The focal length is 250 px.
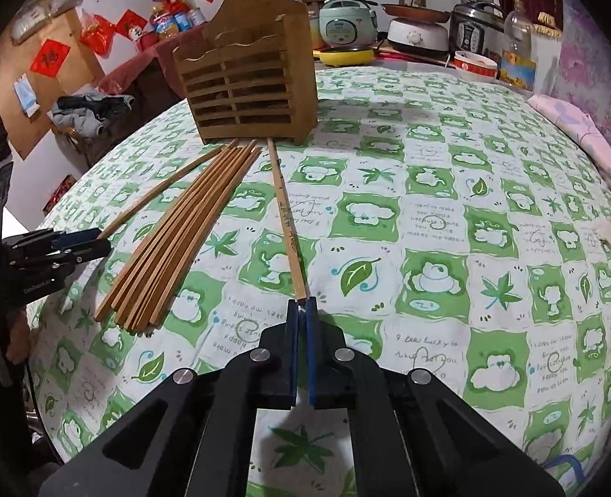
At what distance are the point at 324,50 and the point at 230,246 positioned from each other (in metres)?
0.683

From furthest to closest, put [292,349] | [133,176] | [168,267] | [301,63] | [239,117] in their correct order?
1. [133,176]
2. [239,117]
3. [301,63]
4. [168,267]
5. [292,349]

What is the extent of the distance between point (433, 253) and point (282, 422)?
125 mm

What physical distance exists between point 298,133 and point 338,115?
0.272 ft

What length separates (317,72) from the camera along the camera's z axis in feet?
1.478

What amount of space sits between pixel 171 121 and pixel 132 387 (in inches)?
18.92

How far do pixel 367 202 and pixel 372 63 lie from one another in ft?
2.001

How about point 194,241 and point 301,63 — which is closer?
point 194,241

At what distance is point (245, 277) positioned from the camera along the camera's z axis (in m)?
0.146

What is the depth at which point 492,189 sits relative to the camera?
0.528 feet

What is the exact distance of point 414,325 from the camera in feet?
0.370

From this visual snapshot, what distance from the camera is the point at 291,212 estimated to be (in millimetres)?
176

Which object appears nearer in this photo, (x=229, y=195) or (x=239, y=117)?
(x=229, y=195)

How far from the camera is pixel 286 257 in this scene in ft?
0.498

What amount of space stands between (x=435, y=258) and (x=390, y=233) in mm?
33

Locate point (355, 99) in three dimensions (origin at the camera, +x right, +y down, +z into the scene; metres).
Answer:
(0.074, -0.218, 0.309)

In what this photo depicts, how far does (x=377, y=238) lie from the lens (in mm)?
150

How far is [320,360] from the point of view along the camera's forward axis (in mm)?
75

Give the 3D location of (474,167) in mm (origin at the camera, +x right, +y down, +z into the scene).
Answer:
(158, -75, 180)

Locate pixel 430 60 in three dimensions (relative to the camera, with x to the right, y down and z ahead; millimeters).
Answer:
(426, -630, 567)

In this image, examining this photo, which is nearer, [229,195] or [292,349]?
[292,349]

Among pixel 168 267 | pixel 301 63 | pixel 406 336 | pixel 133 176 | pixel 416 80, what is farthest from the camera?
pixel 416 80

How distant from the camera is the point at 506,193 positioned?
15.7 cm
